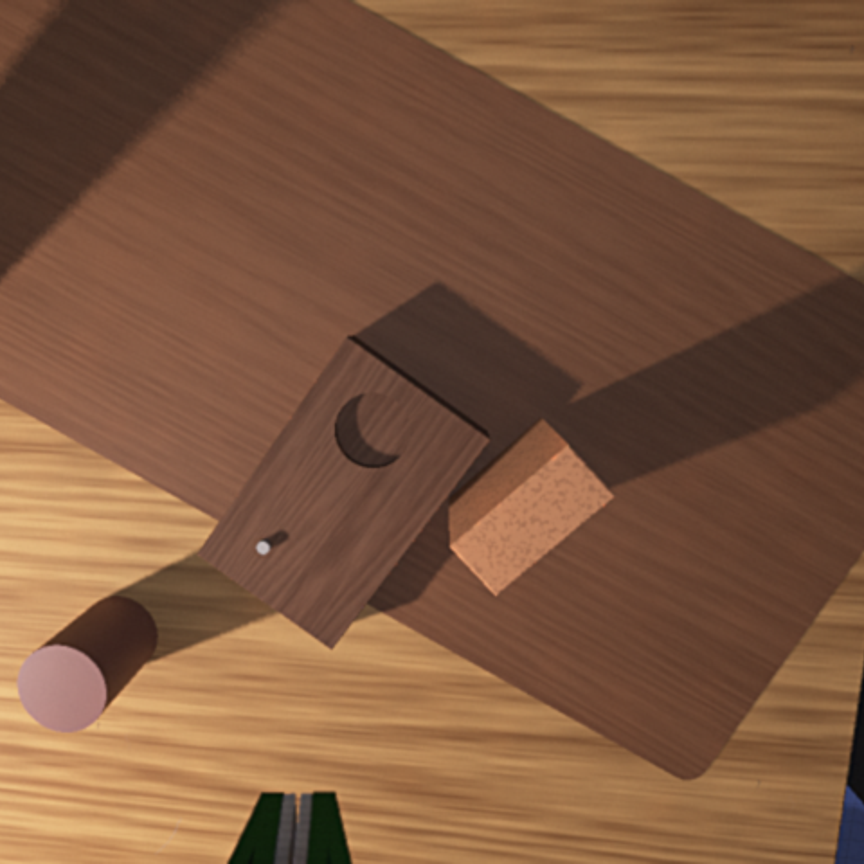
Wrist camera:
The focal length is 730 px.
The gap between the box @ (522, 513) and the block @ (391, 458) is 0.5 cm.
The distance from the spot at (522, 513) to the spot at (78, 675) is 22.6 cm.
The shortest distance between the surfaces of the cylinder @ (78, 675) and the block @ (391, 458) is 5.9 cm.
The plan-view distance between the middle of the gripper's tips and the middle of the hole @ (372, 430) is 3.7 cm.
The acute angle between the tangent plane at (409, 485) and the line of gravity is 90 deg.
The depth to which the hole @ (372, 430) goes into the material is 0.7 cm.
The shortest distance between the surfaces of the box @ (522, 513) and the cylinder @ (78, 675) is 18.1 cm.
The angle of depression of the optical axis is 81 deg.
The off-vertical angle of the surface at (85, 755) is 90 deg.
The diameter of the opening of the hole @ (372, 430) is 3.7 cm.
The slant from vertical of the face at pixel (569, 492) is 90 deg.
